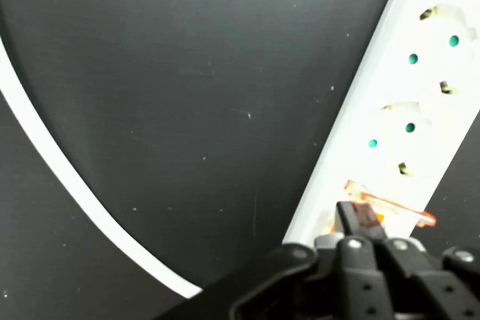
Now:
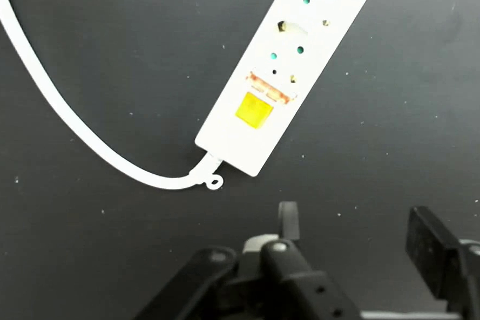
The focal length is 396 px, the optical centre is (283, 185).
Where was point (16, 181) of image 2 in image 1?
[4, 295]
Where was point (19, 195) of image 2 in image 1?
[11, 310]
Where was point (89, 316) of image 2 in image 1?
out of view
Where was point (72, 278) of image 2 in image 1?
out of view
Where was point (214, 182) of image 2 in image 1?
hidden
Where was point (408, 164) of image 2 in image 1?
out of view
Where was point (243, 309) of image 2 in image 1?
on the gripper
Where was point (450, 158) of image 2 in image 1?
out of view
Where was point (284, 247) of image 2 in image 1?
on the gripper
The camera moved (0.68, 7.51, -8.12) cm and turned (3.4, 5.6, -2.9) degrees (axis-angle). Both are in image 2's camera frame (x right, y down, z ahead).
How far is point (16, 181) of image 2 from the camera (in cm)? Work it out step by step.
In image 1: (4, 295)
Lens distortion: small
Without the rotation = (4, 295) rotated by (-3.4, -5.6, 2.9) degrees = (-71, 314)
Parallax in y = 314 - 181 = 133 px
Pixels from centre = 314 - 185 = 129 px
Depth = (focal length · move down - pixels from centre · move ahead) / parallax = (396 · 7.51 - 129 · (-8.12)) / 133 = (2973.96 - (-1047.48)) / 133 = 4021.44 / 133 = 30.2 cm
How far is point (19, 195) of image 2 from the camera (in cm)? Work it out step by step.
In image 1: (11, 310)
Lens distortion: small
Without the rotation = (11, 310) rotated by (-3.4, -5.6, 2.9) degrees = (-64, 331)
Parallax in y = 331 - 195 = 136 px
Pixels from centre = 331 - 185 = 146 px
Depth = (focal length · move down - pixels from centre · move ahead) / parallax = (396 · 7.51 - 146 · (-8.12)) / 136 = (2973.96 - (-1185.52)) / 136 = 4159.48 / 136 = 30.6 cm
